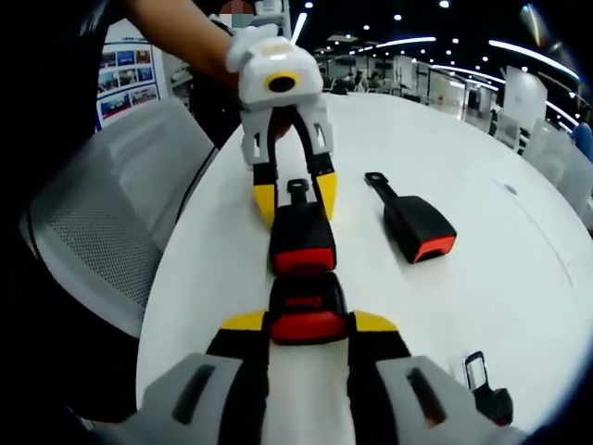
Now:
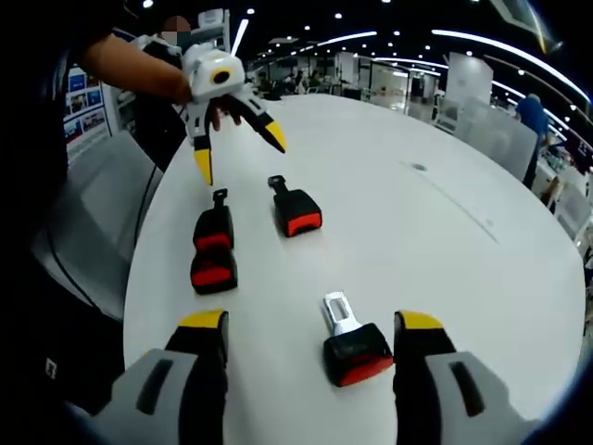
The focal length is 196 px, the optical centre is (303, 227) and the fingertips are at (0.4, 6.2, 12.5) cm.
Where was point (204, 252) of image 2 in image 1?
[291, 275]
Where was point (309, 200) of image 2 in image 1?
[440, 216]
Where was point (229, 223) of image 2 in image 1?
[328, 234]
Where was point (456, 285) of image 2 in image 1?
out of view
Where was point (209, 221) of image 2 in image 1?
[293, 226]
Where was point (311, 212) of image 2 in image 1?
[447, 235]
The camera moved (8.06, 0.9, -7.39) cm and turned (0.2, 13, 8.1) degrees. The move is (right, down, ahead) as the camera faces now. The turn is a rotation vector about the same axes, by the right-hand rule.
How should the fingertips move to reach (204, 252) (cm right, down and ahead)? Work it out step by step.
In image 1: (291, 275)
Lens distortion: too large to triangulate
Estimated depth ≈ 19.9 cm
Right of the camera ≈ -11.1 cm
Down from the camera ≈ 2.8 cm
Offset = (right, down, depth) - fingertips = (-11.1, 2.8, 19.9) - (0.4, 6.2, 12.5) = (-11.5, -3.4, 7.4) cm
Between the fingers? no
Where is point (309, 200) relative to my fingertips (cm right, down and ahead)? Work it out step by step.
In image 1: (440, 216)
Lens distortion: too large to triangulate
Estimated depth ≈ 25.3 cm
Right of the camera = (x - centre x) · depth / focal length = (309 - 303) · 25.3 / 196 = 0.8 cm
Down from the camera = (y - centre y) · depth / focal length = (200 - 227) · 25.3 / 196 = -3.5 cm
Offset = (right, down, depth) - fingertips = (0.8, -3.5, 25.3) - (0.4, 6.2, 12.5) = (0.4, -9.7, 12.8) cm
Between the fingers? no
